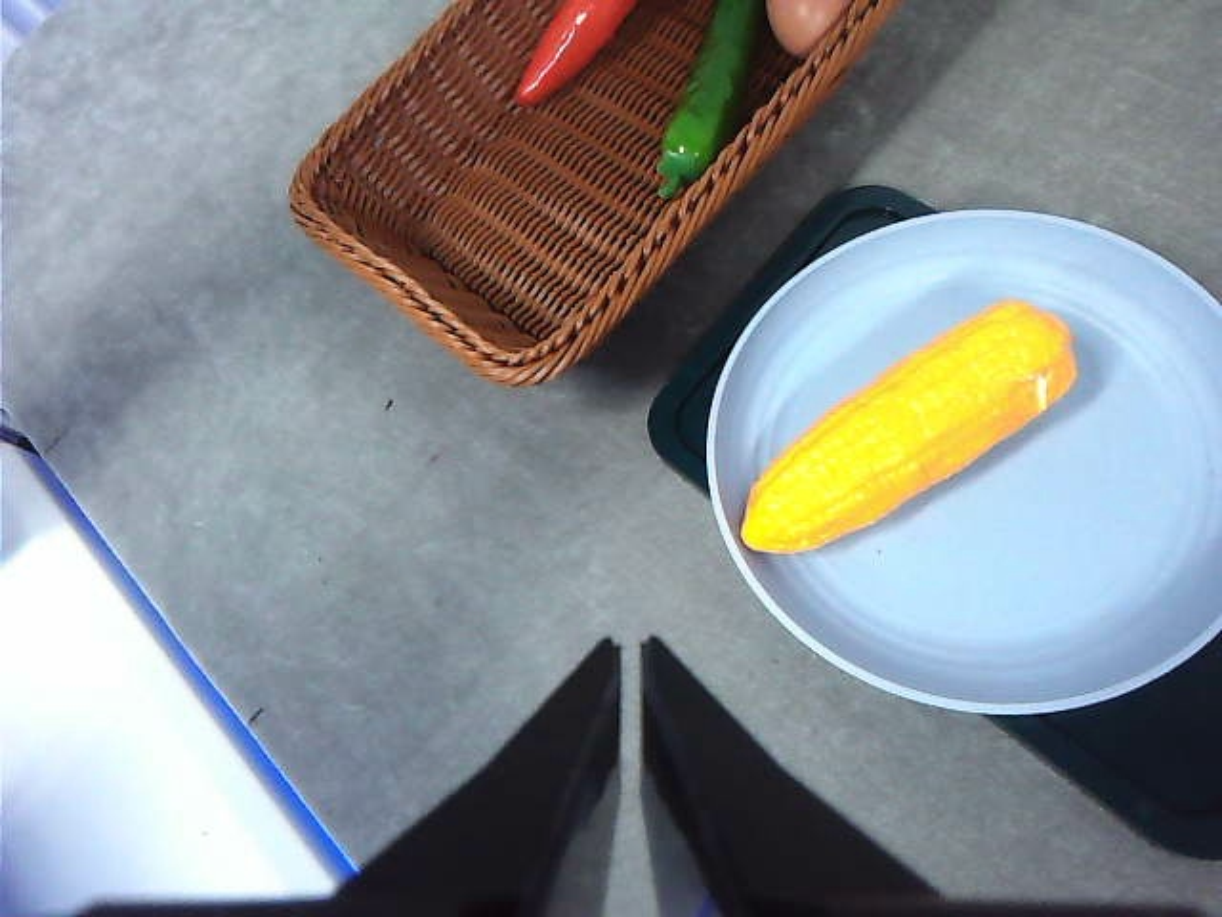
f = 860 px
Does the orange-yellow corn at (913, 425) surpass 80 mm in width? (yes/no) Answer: No
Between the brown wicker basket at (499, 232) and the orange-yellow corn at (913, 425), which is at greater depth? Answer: The brown wicker basket
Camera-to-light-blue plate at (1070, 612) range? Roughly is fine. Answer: 309 mm
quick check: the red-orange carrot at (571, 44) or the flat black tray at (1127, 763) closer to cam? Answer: The flat black tray
